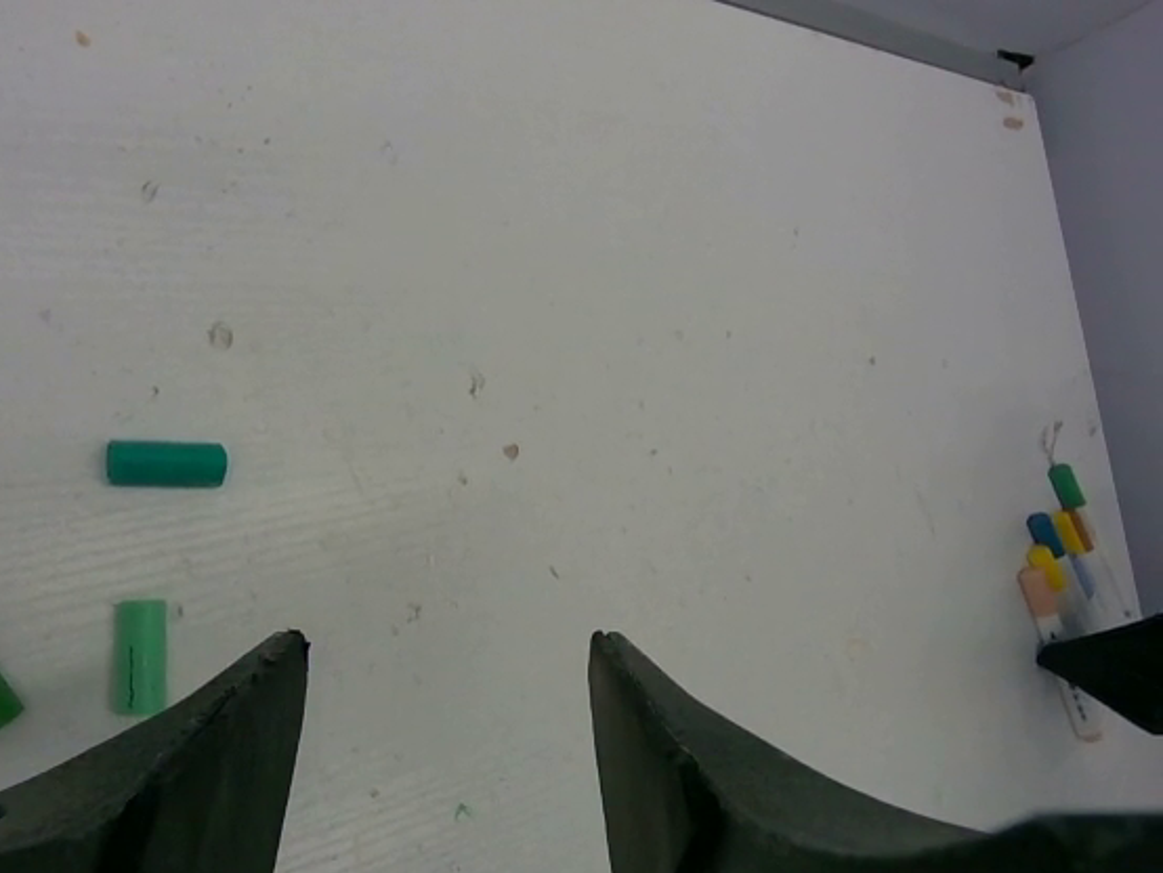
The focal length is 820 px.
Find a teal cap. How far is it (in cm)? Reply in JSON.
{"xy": [139, 620], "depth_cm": 22.0}
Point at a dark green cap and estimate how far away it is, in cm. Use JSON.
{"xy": [135, 462], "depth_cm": 21.9}
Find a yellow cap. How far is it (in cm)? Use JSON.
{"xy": [1040, 557], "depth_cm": 51.1}
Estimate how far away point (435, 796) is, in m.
0.27
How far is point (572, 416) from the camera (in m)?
0.32
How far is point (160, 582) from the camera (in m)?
0.23
